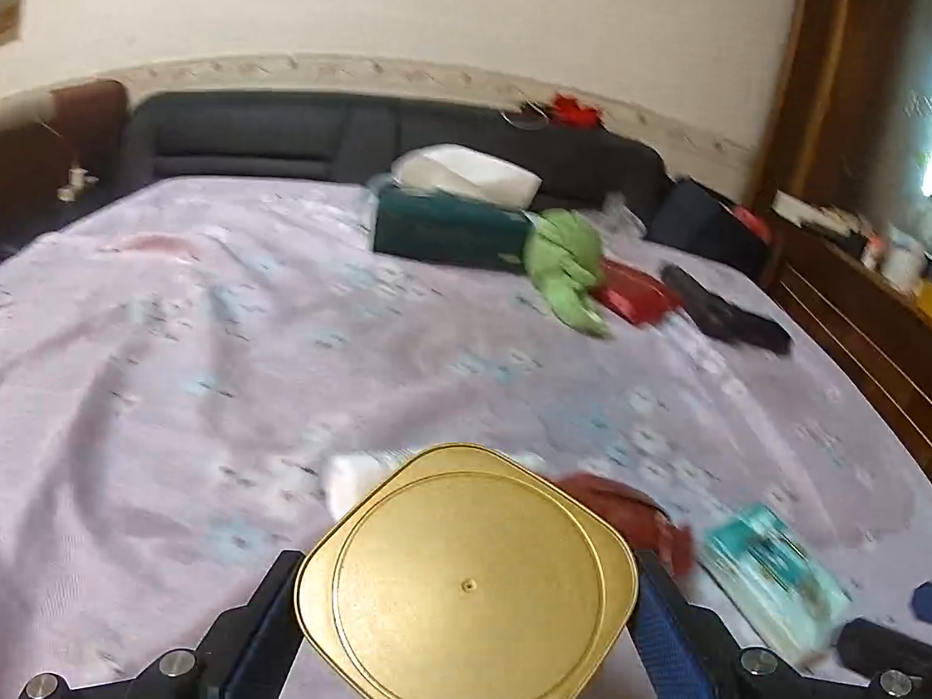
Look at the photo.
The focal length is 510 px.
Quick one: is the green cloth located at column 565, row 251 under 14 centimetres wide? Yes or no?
Yes.
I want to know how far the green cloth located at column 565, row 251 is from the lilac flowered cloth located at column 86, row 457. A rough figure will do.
That's roughly 38 centimetres.
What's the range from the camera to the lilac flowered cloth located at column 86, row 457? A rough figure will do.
I'd say 19 centimetres.
